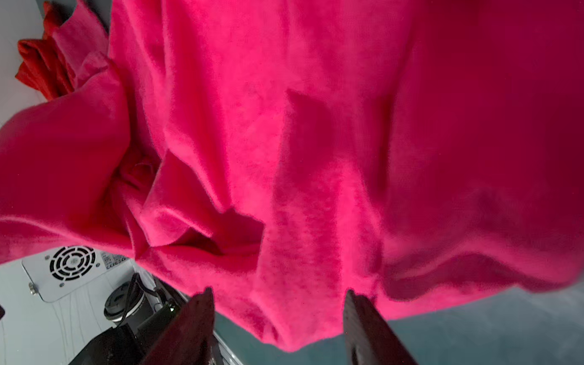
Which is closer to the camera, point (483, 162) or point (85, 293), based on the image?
point (483, 162)

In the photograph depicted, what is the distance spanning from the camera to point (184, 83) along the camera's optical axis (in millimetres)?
151

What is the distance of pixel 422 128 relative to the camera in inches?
3.11

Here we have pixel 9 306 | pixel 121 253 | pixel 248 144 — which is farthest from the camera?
pixel 9 306

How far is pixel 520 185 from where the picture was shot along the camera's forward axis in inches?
3.28

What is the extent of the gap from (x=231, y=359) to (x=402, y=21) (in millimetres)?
397

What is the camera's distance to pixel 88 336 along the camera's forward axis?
26.46 inches

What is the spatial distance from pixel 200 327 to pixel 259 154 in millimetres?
86

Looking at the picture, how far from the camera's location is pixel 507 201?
8.6 centimetres

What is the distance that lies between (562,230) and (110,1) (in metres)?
0.312

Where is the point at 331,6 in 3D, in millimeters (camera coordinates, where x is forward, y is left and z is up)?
(89, -13, 54)

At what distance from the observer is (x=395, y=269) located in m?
0.099

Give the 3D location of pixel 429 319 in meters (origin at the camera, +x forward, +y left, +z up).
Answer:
(0.134, -0.058, -0.054)

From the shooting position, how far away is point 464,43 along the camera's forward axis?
0.076 meters

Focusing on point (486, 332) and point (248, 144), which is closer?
point (486, 332)

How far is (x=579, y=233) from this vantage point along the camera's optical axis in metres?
0.083

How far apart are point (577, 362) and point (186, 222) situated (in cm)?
18.7

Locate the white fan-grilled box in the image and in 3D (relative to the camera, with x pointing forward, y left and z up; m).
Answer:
(69, 267), at (0.424, 0.351, -0.124)
